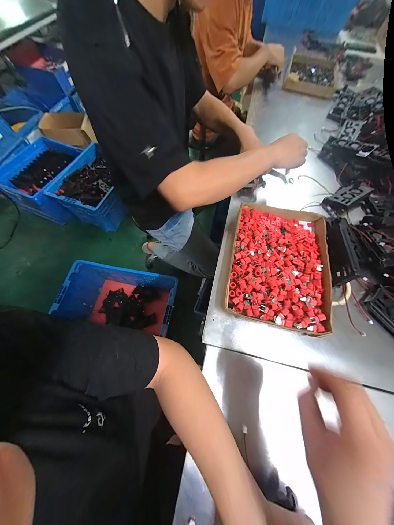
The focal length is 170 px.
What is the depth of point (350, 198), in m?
0.51
